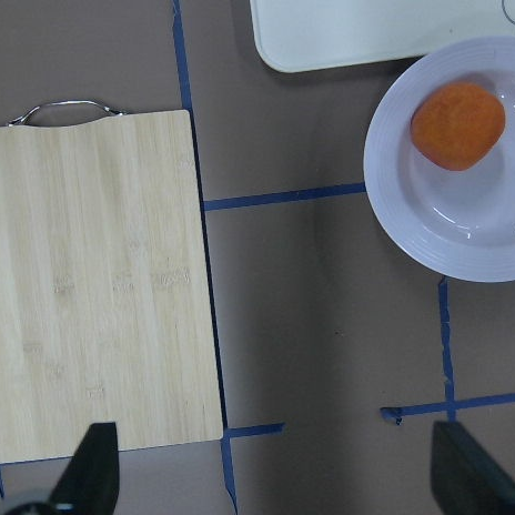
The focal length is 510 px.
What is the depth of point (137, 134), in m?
0.501
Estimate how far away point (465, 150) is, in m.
0.459
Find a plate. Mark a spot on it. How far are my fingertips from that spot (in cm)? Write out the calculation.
Where the fingertips would meet: at (270, 435), depth ≈ 16.0 cm
Plate: at (483, 223), depth ≈ 52.0 cm
Ahead = object depth - fingertip depth = 52.0 - 16.0 = 36.0 cm
Right of the fingertips ≈ 24.3 cm
Down from the fingertips ≈ -8.5 cm
Total distance = √(ahead² + right² + down²) = √(36.0² + 24.3² + (-8.5)²) = 44.3 cm
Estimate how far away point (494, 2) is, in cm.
50.9
